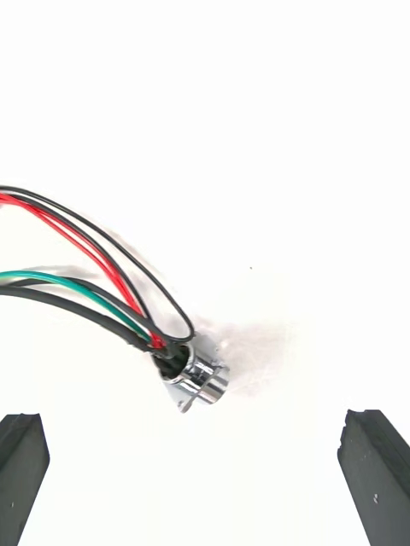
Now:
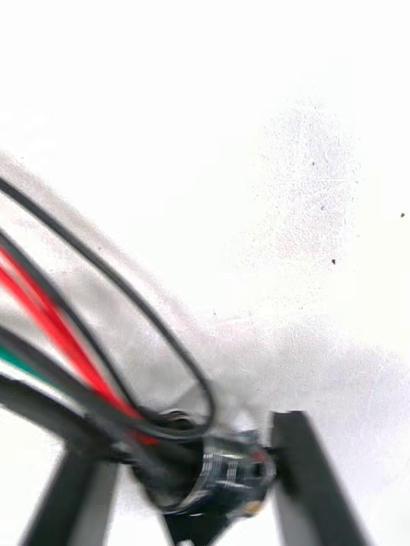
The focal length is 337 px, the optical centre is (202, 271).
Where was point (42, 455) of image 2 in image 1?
[99, 379]
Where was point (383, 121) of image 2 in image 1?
[266, 205]
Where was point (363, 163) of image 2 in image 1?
[258, 224]
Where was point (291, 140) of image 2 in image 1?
[222, 215]
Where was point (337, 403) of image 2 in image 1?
[264, 356]
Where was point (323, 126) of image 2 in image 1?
[236, 209]
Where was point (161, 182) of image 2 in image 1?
[163, 236]
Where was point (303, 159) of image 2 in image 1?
[228, 223]
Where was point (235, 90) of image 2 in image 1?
[194, 196]
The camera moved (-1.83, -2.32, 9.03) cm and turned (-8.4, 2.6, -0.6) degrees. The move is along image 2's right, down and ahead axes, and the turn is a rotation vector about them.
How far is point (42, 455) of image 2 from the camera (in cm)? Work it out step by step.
Same point in image 1: (99, 379)
Lens distortion: small
With the camera's turn undone = (99, 379) rotated by (8.4, -2.6, 0.6) degrees = (85, 327)
Shift in y = 327 − 455 = -128 px
Pixels from centre = 327 − 271 = 56 px
Depth = (focal length × move down − pixels from centre × move ahead) / shift = (337 × (-2.32) − 56 × 9.03) / (-128) = (-781.84 − 505.68) / (-128) = -1287.52 / (-128) = 10.1 cm
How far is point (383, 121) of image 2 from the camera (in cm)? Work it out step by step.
Same point in image 1: (266, 205)
Lens distortion: small
With the camera's turn undone = (266, 205) rotated by (8.4, -2.6, 0.6) degrees = (253, 153)
Shift in x = 253 − 383 = -130 px
Pixels from centre = 253 − 202 = 51 px
Depth = (focal length × move right − pixels from centre × move ahead) / shift = (337 × (-1.83) − 51 × 9.03) / (-130) = (-616.71 − 460.53) / (-130) = -1077.24 / (-130) = 8.3 cm
